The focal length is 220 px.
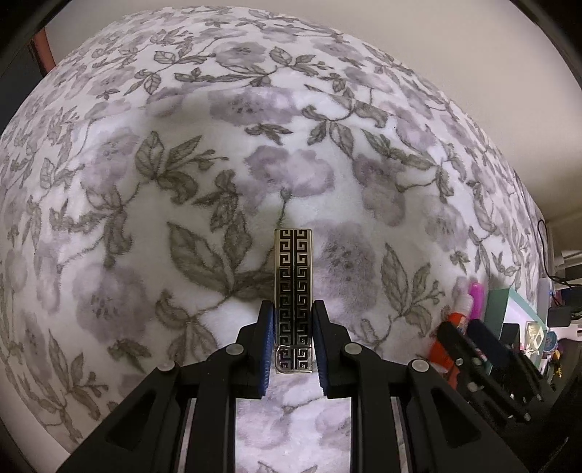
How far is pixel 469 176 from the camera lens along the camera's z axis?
0.206 meters

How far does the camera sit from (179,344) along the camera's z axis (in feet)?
0.393

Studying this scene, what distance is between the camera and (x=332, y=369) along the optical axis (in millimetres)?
72

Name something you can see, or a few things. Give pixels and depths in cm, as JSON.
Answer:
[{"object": "floral blanket", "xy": [181, 182], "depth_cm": 14.0}]

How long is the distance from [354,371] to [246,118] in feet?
0.613

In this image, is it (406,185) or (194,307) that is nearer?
(194,307)

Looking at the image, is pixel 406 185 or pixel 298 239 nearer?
pixel 298 239

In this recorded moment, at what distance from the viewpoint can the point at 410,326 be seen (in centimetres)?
15.3

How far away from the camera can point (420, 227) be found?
0.171 m

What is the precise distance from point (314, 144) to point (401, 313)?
151 mm

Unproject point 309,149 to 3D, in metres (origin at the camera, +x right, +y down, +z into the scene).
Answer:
(0.016, -0.080, 0.164)

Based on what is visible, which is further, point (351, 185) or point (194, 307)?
point (351, 185)

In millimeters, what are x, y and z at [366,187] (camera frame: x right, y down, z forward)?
(62, -50, 167)

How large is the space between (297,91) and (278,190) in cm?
10.7

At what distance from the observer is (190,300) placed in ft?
0.417

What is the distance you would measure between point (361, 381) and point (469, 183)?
277 mm

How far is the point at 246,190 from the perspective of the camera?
0.148 meters

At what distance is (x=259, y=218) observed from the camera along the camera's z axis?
14.6 centimetres
